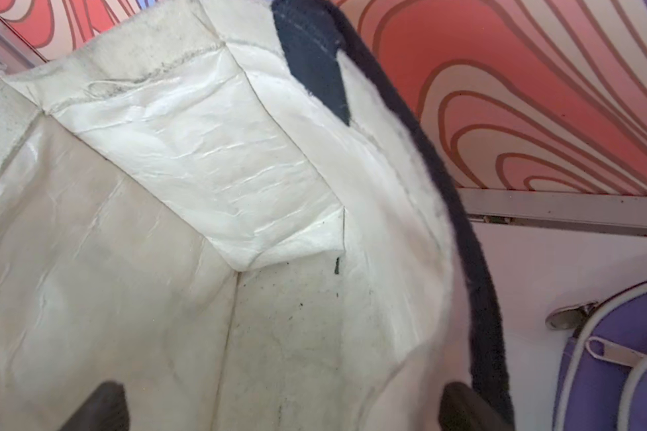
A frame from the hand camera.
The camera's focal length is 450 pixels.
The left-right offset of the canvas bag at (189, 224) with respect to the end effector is 6.8 cm to the left.
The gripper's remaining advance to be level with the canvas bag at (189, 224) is 20.5 cm.
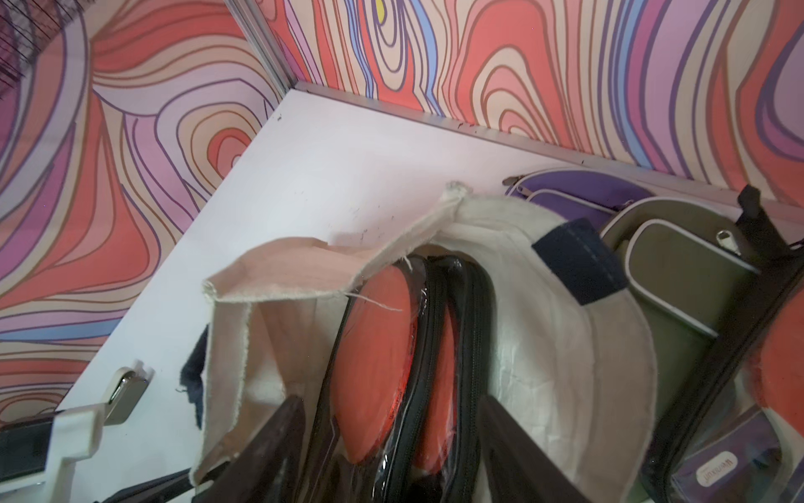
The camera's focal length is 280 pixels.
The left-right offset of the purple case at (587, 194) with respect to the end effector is 23.5 cm to the right.
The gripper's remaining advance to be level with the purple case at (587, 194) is 26.8 cm.
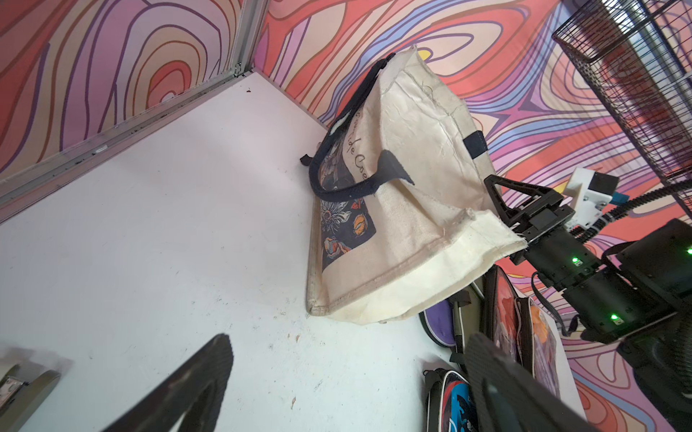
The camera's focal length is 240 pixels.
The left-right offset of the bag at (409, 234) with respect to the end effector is 6.4 cm to the right.
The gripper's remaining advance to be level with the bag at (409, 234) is 14.6 cm.
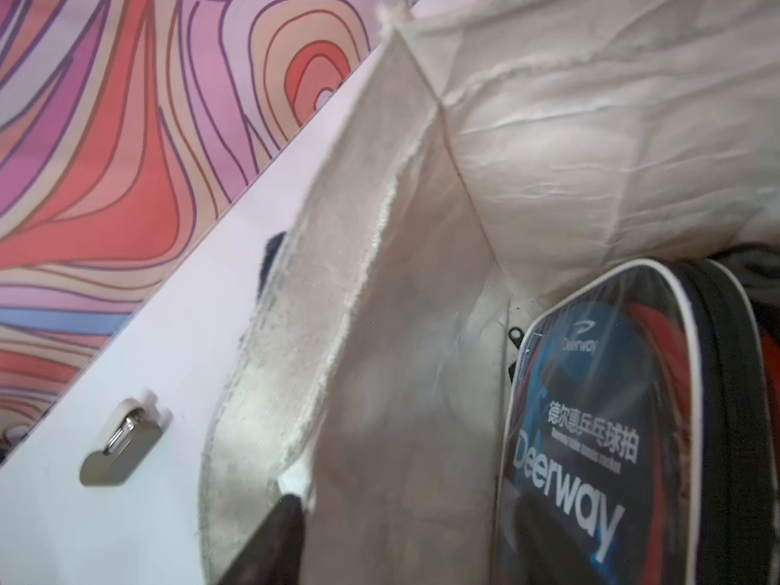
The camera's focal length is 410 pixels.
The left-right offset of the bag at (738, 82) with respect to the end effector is 9.1 cm to the right.
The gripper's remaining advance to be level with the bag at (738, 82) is 6.3 cm.
